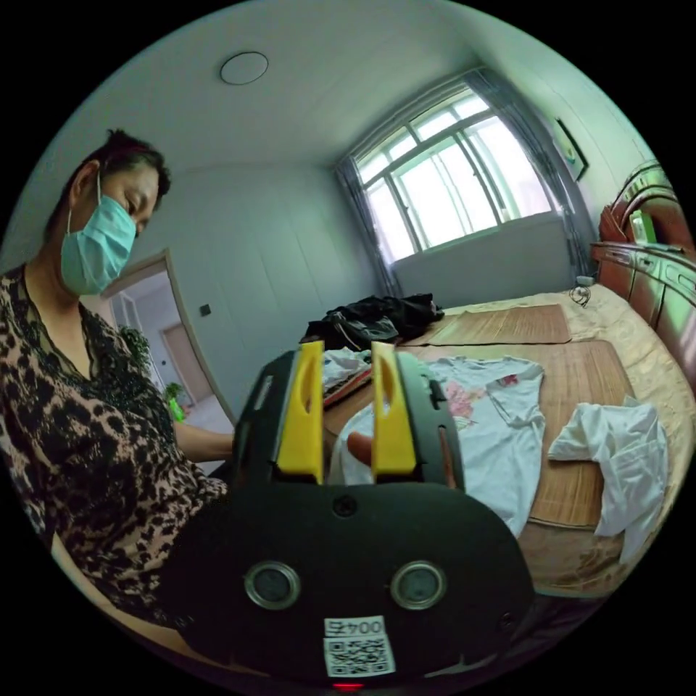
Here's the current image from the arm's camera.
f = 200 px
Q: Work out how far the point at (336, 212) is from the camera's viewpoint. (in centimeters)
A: 280.2cm or so.
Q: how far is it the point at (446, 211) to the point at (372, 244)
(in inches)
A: I get 52.5in.
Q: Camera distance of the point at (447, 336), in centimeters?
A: 113.6cm or so.
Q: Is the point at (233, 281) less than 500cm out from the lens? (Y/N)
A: Y
